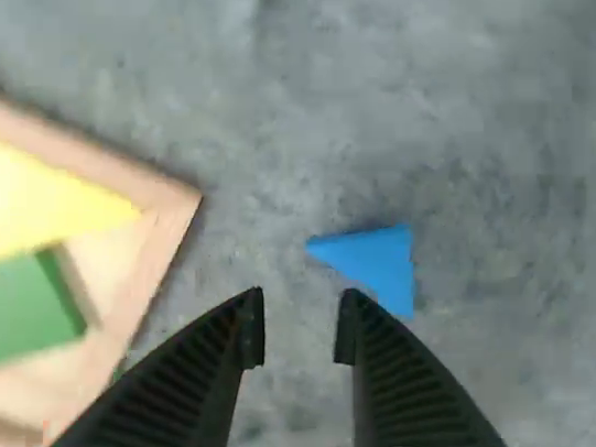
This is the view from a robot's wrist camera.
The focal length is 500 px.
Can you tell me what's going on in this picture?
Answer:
A black two-fingered gripper hovers over a mottled grey surface where a blue triangle lies near a wooden tray holding yellow and green pieces.
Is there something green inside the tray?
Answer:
Yes, there is a green piece in the tray.
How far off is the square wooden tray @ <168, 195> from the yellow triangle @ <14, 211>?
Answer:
47 mm
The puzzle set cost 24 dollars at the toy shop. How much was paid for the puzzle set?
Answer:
24 dollars
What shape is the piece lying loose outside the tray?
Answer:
A triangle
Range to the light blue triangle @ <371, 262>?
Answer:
174 mm
